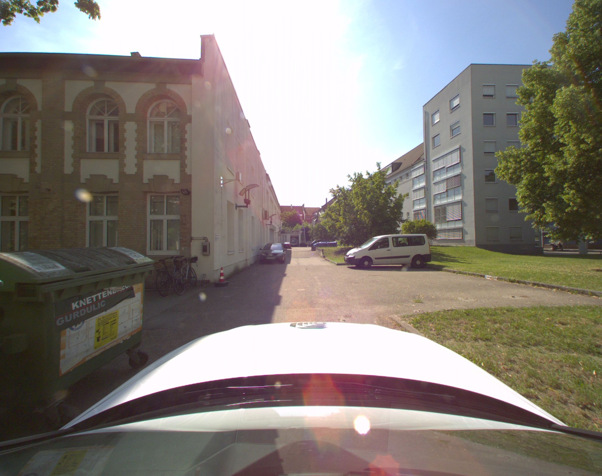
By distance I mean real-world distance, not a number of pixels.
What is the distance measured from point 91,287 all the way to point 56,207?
8.72 meters

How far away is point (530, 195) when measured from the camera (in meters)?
11.8

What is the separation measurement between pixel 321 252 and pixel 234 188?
1376 cm

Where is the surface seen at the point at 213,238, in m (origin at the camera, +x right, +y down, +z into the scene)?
(-3.23, 0.07, 7.98)

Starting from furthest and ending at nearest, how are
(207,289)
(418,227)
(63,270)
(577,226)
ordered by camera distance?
(418,227)
(577,226)
(207,289)
(63,270)

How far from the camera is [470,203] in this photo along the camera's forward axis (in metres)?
24.6

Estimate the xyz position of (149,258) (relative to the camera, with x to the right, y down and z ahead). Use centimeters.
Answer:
(-196, 27, 284)

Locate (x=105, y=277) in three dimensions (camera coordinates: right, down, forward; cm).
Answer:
(-194, 39, 219)

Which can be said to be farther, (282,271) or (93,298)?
(282,271)

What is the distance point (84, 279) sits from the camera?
1.98 m

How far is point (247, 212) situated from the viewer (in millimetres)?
13508

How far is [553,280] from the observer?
23.9 ft

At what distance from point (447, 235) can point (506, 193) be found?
703 centimetres

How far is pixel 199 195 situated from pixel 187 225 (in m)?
1.16

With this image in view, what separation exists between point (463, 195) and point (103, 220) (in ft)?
102

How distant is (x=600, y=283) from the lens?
6877mm

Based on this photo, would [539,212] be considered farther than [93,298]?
Yes

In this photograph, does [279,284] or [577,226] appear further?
[577,226]

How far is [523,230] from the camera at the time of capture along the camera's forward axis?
79.6 feet

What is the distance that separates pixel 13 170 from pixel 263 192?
15.9m

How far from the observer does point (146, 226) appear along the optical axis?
818cm

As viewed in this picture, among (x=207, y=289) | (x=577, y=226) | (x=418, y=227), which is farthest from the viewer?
(x=418, y=227)

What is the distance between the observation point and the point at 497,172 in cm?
1273
